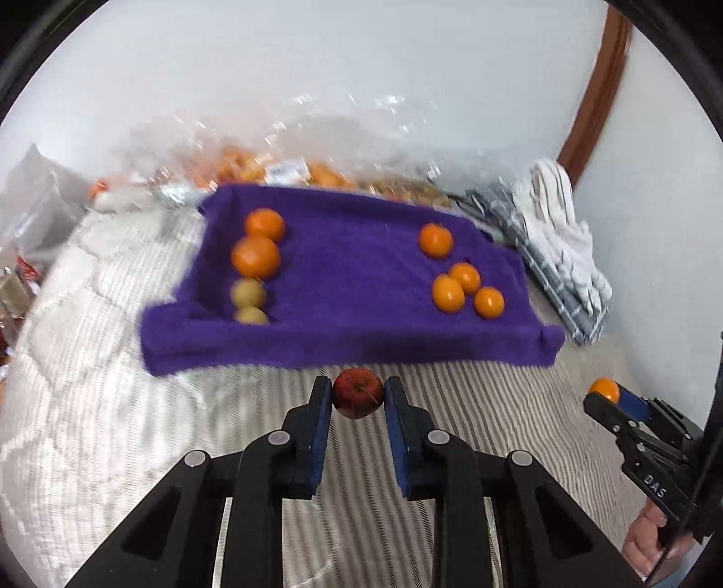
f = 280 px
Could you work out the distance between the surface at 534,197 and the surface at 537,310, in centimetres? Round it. 23 centimetres
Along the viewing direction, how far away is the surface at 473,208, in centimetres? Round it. 44 centimetres
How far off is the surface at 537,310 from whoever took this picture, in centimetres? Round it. 33 centimetres
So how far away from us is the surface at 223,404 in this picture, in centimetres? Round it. 16 centimetres
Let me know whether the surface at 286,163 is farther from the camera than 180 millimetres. yes
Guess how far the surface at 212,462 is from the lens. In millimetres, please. 64 millimetres
